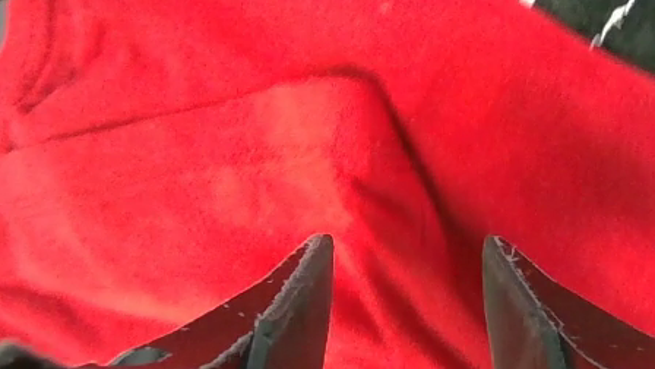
- State the lateral offset of the red cloth at [241, 68] with respect to the gripper tips. Use cm. Return JSON. Positive means right.
- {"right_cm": -5.5}
- Give the along-axis distance from the fingertip plane to the red cloth at [241, 68]. Use cm. Return JSON.
- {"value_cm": 6.9}
